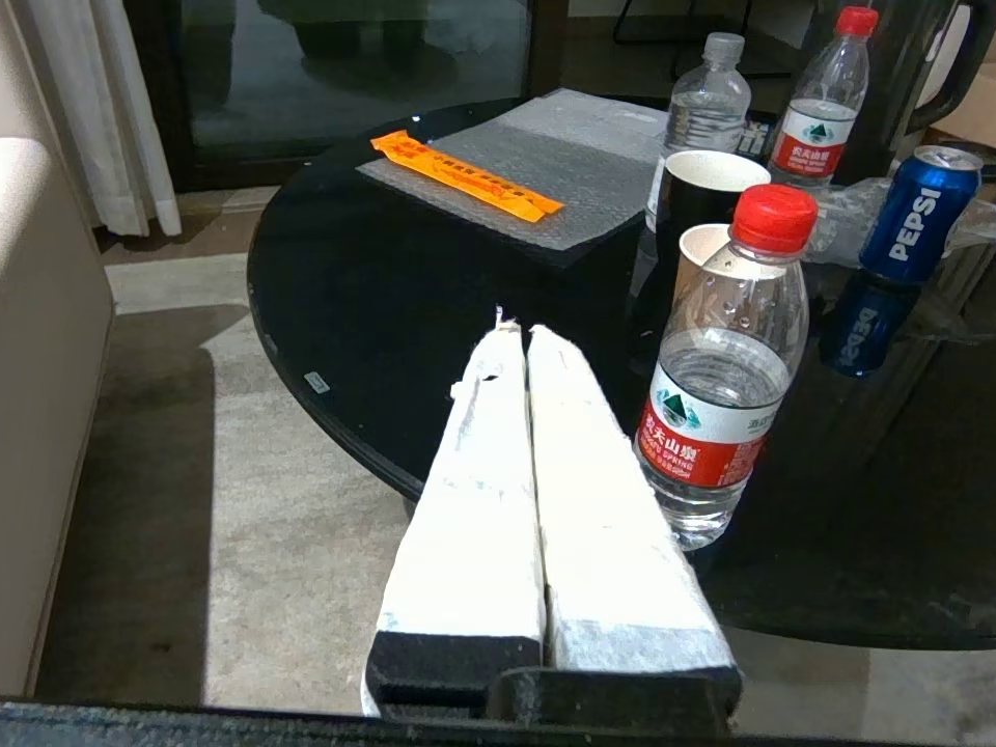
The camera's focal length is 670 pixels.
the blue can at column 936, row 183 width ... 60 mm
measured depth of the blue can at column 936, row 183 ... 576 mm
